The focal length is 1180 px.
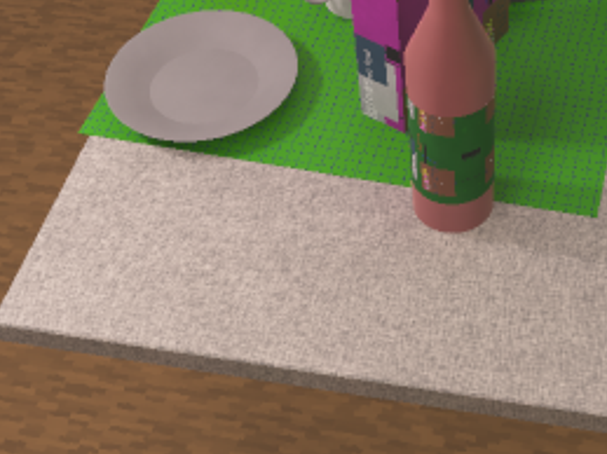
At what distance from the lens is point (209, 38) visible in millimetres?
1285

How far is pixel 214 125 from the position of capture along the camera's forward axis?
1198 mm

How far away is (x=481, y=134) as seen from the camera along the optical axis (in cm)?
99.6

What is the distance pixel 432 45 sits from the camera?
933 mm

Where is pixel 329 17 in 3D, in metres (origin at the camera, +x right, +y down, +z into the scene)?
(0.029, -0.233, 1.302)

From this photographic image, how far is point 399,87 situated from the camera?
44.36 inches

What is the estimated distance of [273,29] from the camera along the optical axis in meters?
1.265

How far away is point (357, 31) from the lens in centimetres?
111.2

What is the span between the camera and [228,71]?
125.5 centimetres

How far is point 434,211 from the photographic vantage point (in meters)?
1.069
